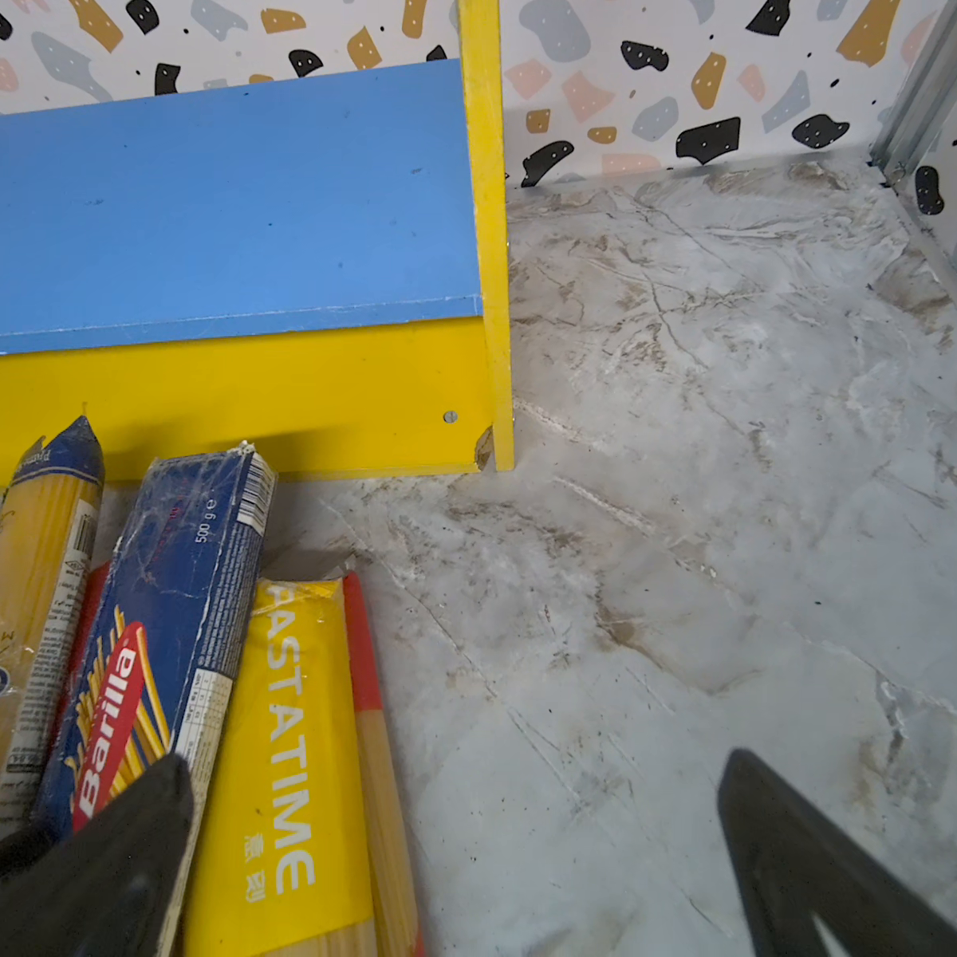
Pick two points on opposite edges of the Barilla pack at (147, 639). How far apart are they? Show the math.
True size ≈ 7.2 cm
Edges: (95, 623), (239, 667)
Size in pixels = √((239 − 95)² + (667 − 623)²) = 151 px
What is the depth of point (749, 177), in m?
0.468
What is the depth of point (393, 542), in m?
0.341
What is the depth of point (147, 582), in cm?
25.3
